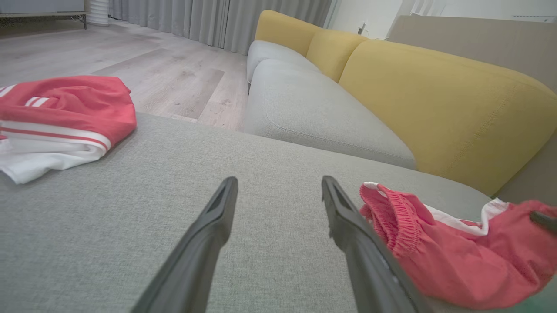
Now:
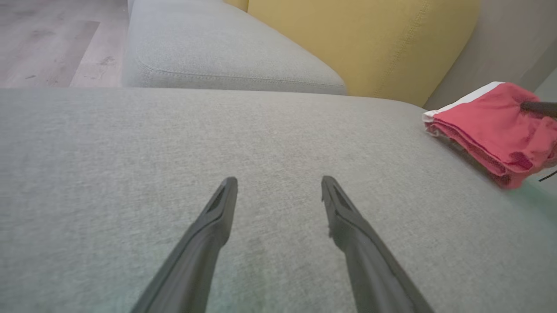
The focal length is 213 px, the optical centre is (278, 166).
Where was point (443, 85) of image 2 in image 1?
[517, 179]
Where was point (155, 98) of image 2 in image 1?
[289, 150]
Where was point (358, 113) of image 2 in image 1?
[417, 186]
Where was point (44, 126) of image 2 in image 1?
[247, 155]
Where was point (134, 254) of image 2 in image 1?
[294, 219]
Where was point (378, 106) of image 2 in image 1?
[437, 185]
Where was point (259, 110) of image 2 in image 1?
[346, 169]
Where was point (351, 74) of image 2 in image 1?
[422, 152]
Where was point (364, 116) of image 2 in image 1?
[421, 190]
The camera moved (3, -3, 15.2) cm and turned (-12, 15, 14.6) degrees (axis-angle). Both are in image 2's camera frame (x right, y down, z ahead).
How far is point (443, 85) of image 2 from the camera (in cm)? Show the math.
Same point in image 1: (517, 179)
Lens distortion: too large to triangulate
Depth: about 70.0 cm
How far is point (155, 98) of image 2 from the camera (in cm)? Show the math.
Same point in image 1: (289, 150)
Lens distortion: small
Without the rotation = (289, 150) rotated by (12, -15, -14.6) degrees = (222, 108)
Parallax in x = 222 - 155 = 67 px
Pixels from centre = 222 - 278 = -56 px
Depth = (focal length * move right - pixels from centre * move ahead) / parallax = (213 * 3 - (-56) * 15.2) / 67 = (639 - (-851.2)) / 67 = 1490.2 / 67 = 22.2 cm
